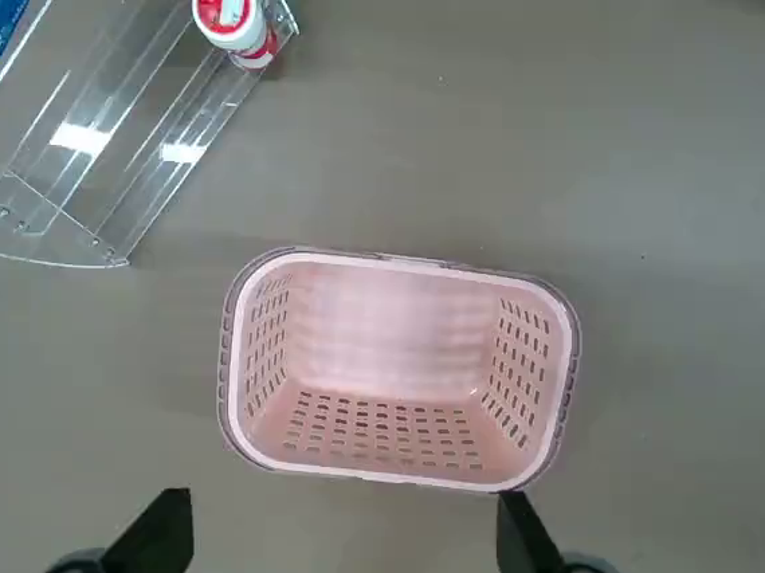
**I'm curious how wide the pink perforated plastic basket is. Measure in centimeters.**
Something like 20.0 centimeters.

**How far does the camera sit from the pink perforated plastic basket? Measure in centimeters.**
The pink perforated plastic basket sits about 61.6 centimeters away.

